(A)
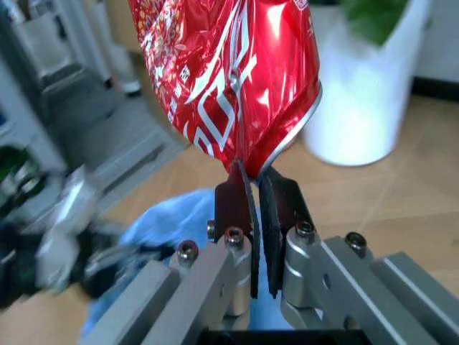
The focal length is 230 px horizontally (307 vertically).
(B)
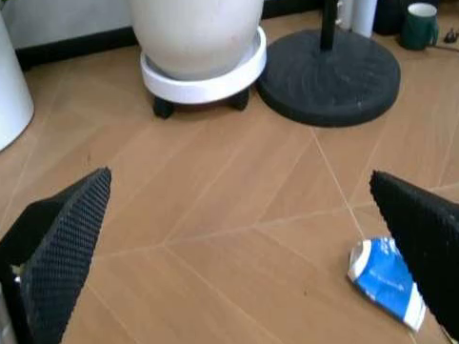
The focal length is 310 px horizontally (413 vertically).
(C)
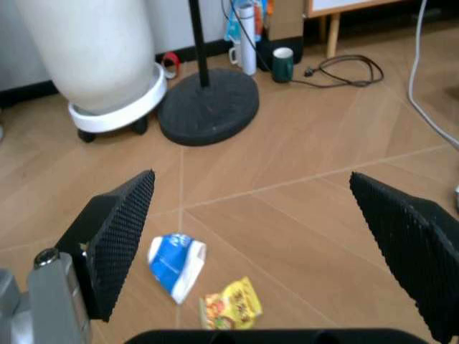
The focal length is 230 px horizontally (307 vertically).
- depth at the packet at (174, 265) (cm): 49.0
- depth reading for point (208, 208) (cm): 62.3
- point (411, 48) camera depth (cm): 102.6
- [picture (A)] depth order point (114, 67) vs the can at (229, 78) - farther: point (114, 67)
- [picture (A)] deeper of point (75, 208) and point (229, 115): point (75, 208)
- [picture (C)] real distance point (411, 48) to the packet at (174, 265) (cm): 121.8
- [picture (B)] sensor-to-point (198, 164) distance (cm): 76.8
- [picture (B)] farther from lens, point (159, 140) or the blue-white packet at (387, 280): point (159, 140)
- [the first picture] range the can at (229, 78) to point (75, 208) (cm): 18.8
